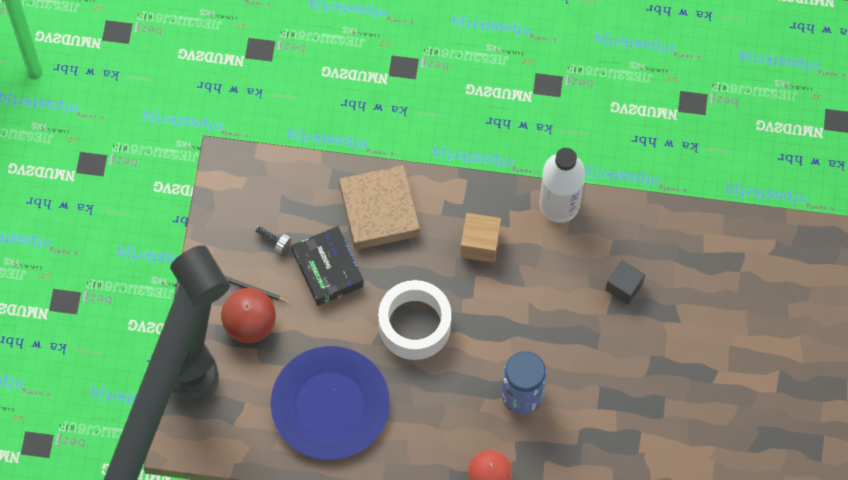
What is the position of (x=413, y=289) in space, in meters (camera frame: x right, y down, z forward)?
(-0.015, 0.070, 3.745)

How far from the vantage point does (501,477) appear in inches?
143.42

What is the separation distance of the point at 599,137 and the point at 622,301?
1081 millimetres

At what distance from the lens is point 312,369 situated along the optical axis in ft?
12.276

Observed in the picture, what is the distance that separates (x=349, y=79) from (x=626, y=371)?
1293 millimetres

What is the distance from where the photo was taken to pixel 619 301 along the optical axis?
12.434ft

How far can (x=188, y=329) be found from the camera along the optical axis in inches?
134.61

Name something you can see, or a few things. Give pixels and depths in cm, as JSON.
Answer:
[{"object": "bolt", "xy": [274, 239], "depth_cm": 380.1}, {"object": "block", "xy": [625, 282], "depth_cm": 375.8}]

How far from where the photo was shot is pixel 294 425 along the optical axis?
371.1 centimetres

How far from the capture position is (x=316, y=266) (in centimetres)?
377.7

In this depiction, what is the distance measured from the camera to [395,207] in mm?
3808

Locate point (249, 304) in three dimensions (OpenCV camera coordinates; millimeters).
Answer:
(-245, 90, 3710)

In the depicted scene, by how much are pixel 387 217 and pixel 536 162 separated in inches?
41.40

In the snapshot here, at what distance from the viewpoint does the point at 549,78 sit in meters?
4.877

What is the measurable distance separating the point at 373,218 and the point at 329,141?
104.3 centimetres
